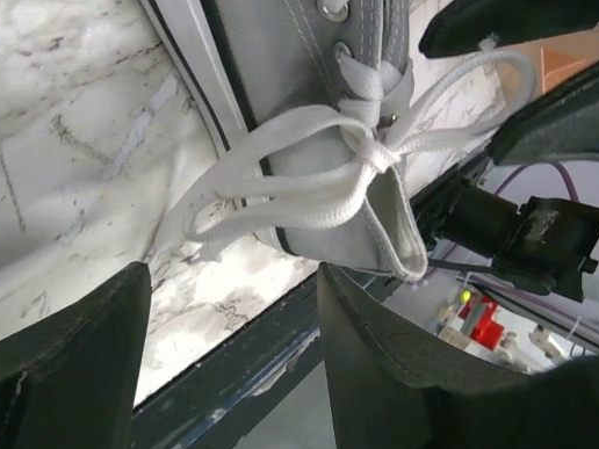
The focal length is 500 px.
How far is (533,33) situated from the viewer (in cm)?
15.8

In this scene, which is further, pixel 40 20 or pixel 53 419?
pixel 40 20

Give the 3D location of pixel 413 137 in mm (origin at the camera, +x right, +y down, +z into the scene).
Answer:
(34, -26, 153)

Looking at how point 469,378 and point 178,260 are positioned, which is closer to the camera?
point 469,378

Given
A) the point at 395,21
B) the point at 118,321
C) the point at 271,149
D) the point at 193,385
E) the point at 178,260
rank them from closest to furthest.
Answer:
the point at 118,321, the point at 395,21, the point at 271,149, the point at 178,260, the point at 193,385

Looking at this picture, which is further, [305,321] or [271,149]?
[305,321]

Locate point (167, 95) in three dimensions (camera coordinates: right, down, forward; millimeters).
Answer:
(-43, -42, 160)

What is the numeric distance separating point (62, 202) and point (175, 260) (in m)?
0.07

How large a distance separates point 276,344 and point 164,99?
22.7 centimetres

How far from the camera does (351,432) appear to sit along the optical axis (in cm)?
9.9

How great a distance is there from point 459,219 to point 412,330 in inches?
17.71

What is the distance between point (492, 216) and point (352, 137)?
0.40m

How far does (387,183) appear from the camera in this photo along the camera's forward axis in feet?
0.68

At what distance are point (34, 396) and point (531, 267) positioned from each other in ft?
1.57

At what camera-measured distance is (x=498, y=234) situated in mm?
503

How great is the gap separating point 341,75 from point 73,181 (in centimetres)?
8.6

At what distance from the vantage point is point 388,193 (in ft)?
0.70

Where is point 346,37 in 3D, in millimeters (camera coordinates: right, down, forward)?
(13, -52, 140)

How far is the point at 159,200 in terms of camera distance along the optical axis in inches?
7.12

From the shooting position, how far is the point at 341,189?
146 millimetres

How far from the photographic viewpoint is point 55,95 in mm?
127

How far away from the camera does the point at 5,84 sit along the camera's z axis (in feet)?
0.38

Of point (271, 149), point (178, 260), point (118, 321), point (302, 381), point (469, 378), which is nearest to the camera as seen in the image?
point (469, 378)
